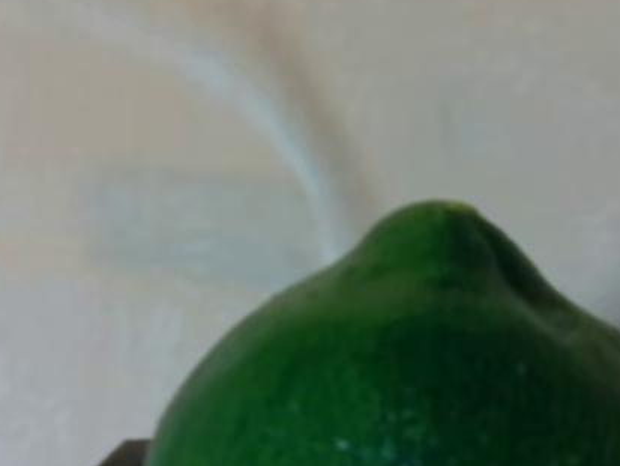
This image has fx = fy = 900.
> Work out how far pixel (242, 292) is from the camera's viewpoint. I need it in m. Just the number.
0.253
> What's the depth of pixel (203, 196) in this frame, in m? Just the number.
0.248
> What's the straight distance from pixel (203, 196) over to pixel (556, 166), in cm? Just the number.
9.4
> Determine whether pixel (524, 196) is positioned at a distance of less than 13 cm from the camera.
no
